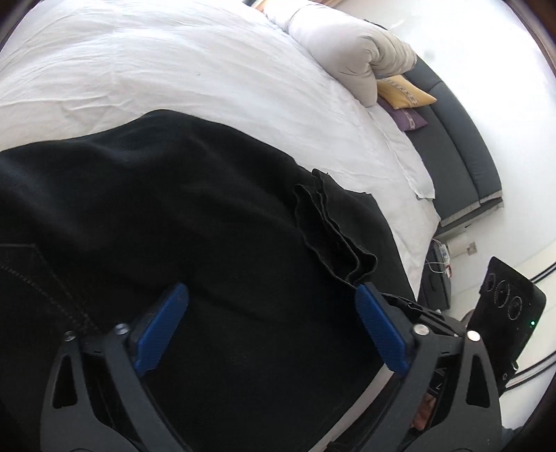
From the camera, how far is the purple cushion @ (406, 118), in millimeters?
That's 1019 millimeters.
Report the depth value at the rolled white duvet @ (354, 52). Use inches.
Maybe 25.1 inches.
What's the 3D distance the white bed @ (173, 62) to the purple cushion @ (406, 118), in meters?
Roughly 1.370 meters.
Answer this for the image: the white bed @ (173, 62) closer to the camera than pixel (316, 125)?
Yep
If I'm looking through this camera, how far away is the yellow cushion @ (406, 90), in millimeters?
That's 982 millimeters.
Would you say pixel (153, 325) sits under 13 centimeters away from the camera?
Yep
